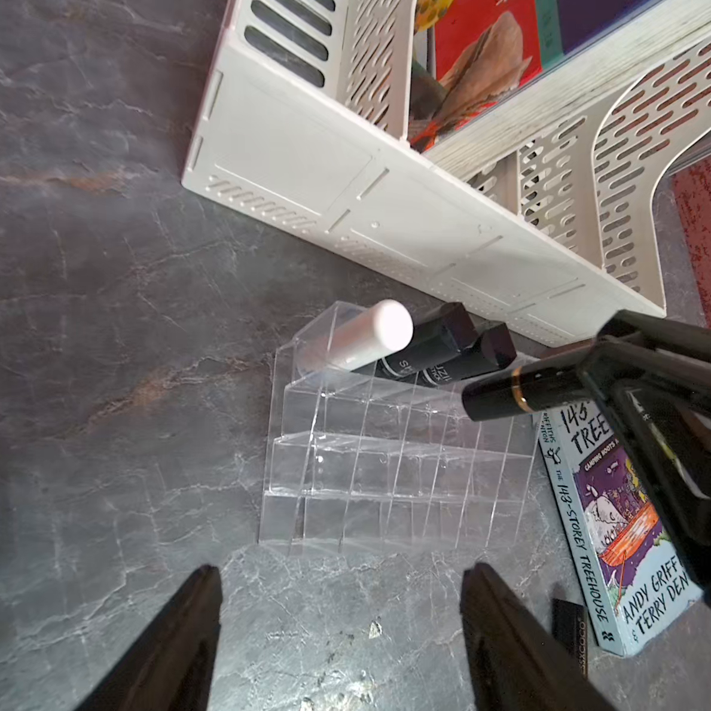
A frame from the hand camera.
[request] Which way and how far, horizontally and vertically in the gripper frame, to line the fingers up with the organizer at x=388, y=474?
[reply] Right 2.8 centimeters / down 8.2 centimeters.
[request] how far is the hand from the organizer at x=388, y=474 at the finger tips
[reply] Around 15.3 centimeters.
